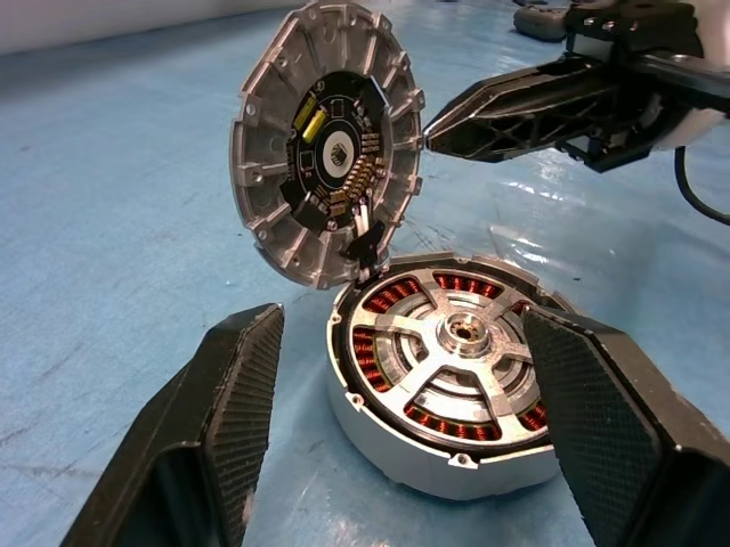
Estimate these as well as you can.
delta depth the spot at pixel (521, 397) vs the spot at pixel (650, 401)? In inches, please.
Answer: around 2.7 inches
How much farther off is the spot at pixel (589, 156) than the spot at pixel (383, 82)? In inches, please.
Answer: around 1.5 inches
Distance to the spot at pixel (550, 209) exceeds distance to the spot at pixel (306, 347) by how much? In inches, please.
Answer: around 3.8 inches
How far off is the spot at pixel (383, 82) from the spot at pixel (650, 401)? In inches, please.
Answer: around 5.0 inches
